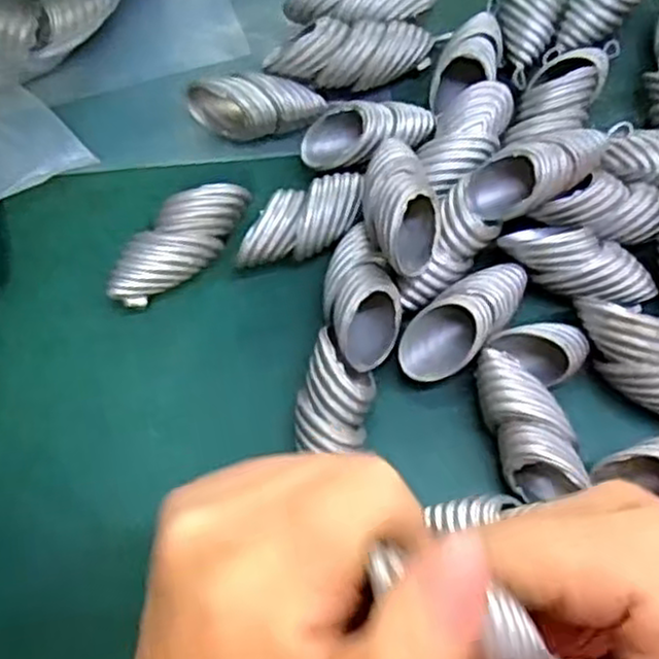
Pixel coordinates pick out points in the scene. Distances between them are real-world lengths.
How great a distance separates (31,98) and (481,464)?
254 millimetres

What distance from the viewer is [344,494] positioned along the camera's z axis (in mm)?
159

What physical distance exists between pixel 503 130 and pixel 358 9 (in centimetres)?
8.5

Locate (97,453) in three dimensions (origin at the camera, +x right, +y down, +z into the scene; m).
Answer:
(-0.089, 0.048, 0.286)

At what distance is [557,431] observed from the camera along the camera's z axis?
26.6cm

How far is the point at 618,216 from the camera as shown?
0.985ft

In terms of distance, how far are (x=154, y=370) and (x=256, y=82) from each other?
12.9 centimetres

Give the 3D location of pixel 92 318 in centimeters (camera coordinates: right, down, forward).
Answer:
(-9.6, -0.4, 30.2)

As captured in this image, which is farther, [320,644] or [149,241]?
[149,241]

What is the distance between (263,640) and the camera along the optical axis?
0.146 metres

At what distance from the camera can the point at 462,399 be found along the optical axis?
0.953ft

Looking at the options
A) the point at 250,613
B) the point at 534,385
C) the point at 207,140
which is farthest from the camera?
the point at 207,140

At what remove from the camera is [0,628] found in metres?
0.265

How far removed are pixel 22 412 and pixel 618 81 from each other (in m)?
0.299

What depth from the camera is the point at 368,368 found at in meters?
0.281

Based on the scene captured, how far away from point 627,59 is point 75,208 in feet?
0.852

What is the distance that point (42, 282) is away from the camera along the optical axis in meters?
0.306

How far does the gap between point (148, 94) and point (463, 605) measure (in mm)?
282

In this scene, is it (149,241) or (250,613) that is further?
(149,241)

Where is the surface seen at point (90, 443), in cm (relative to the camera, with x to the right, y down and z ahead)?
(-9.2, 4.4, 28.7)

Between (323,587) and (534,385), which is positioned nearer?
(323,587)

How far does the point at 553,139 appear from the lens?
292 mm

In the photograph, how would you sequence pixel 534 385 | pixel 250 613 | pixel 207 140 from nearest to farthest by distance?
pixel 250 613 → pixel 534 385 → pixel 207 140
